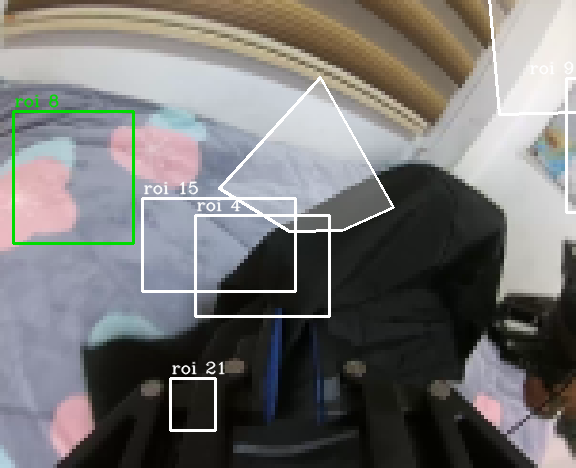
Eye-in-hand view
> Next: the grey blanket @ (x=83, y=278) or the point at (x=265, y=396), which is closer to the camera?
The point at (x=265, y=396), by the look of it.
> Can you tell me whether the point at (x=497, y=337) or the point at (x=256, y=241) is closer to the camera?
The point at (x=497, y=337) sits closer.
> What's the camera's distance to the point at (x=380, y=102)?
About 28.9in from the camera.
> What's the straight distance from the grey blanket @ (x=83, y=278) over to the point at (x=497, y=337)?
Best guess: 18.6in.
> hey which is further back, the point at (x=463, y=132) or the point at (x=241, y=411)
It would be the point at (x=463, y=132).
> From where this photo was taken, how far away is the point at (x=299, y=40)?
That's 21.3in.
